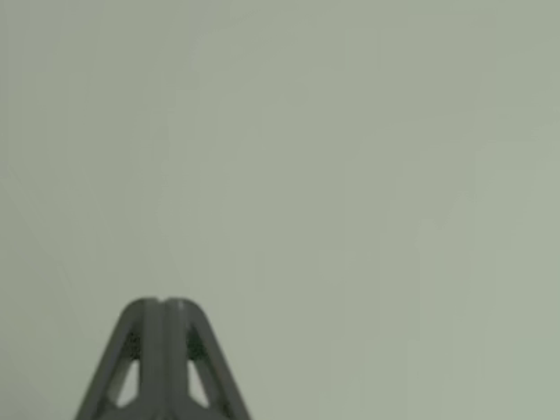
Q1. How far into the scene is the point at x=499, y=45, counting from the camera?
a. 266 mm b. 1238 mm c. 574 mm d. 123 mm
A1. c

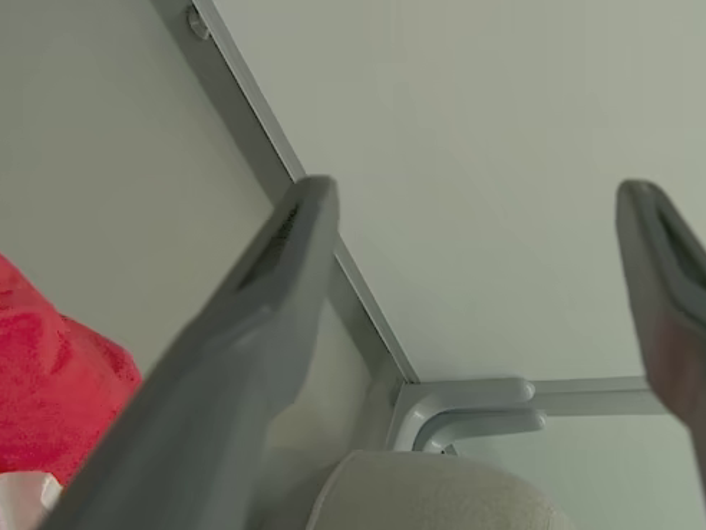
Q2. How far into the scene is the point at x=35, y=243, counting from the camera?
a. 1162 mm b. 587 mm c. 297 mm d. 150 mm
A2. b

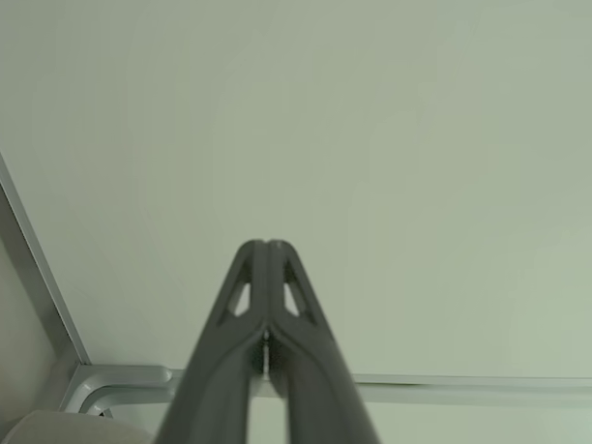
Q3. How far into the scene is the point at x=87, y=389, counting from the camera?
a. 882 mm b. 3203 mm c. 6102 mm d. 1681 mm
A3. a

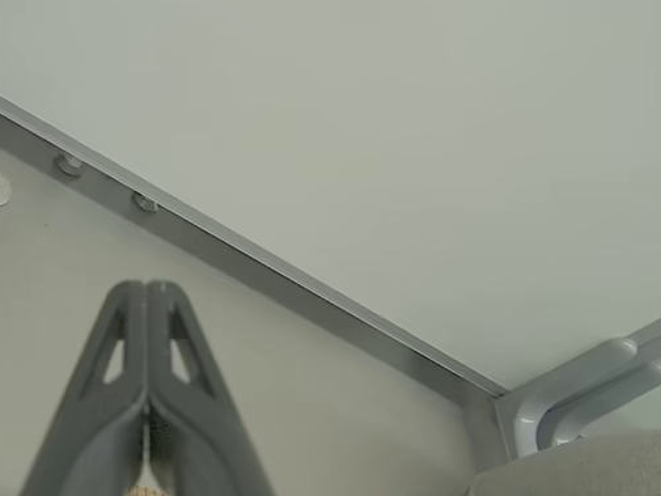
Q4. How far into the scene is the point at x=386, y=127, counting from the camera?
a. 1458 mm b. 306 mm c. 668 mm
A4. c

